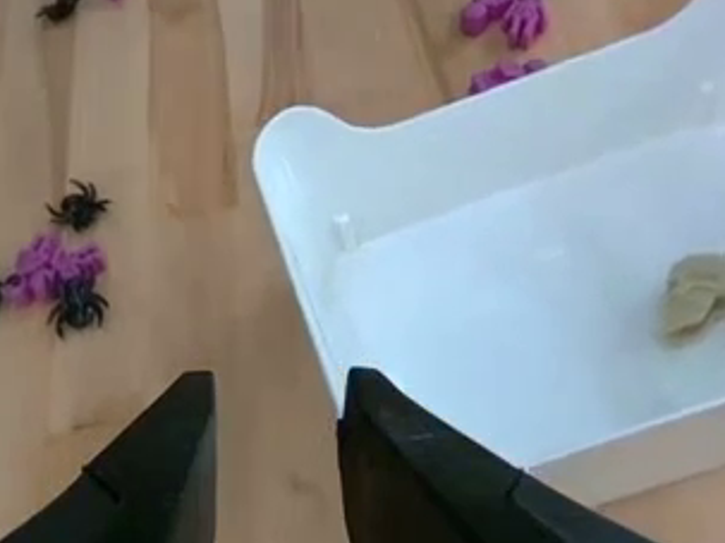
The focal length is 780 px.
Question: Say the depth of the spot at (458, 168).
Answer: 12.0 inches

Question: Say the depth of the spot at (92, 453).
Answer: 11.2 inches

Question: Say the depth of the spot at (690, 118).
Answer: 12.8 inches

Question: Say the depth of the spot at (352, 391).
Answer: 3.9 inches

